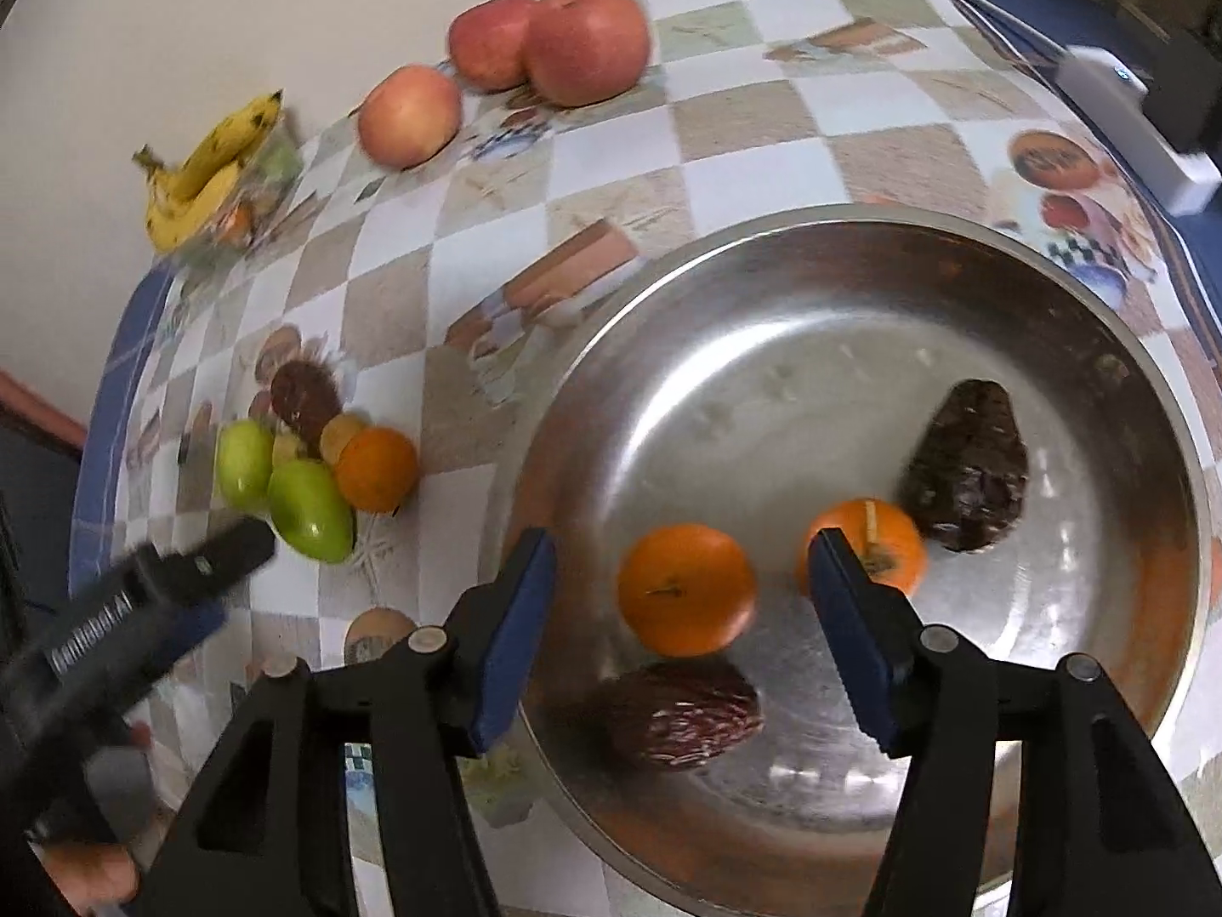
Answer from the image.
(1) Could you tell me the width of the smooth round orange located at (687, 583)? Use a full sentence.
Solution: In reality, the smooth round orange located at (687, 583) is 0.038 m wide.
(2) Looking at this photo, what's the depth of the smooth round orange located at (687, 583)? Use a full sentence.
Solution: The distance between the lens and the smooth round orange located at (687, 583) is 0.132 m.
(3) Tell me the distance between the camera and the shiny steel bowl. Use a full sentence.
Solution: The picture puts the shiny steel bowl at a depth of 0.181 m.
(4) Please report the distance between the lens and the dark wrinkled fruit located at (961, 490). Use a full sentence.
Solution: The distance from the camera to the dark wrinkled fruit located at (961, 490) is 0.125 m.
